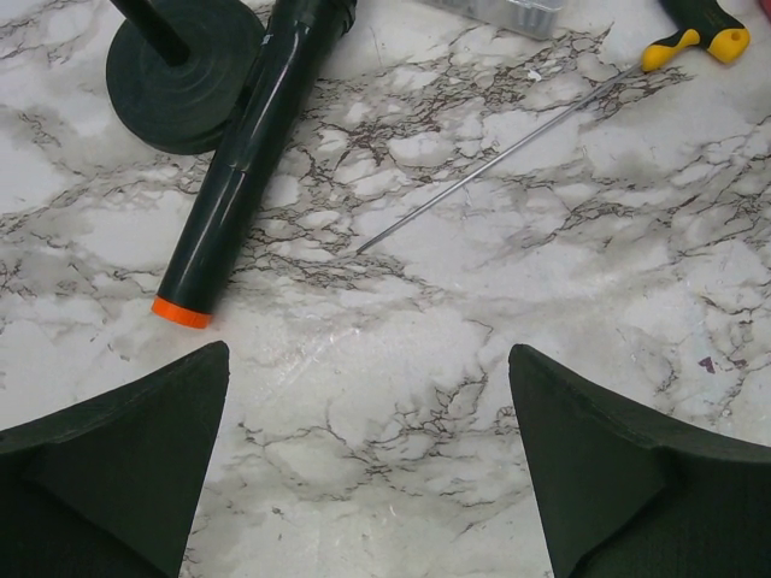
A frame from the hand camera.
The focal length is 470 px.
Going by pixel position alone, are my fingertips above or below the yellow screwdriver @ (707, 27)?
below

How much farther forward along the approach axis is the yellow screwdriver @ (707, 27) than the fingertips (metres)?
0.209 metres

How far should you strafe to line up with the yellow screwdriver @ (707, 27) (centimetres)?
right: 19.0 centimetres

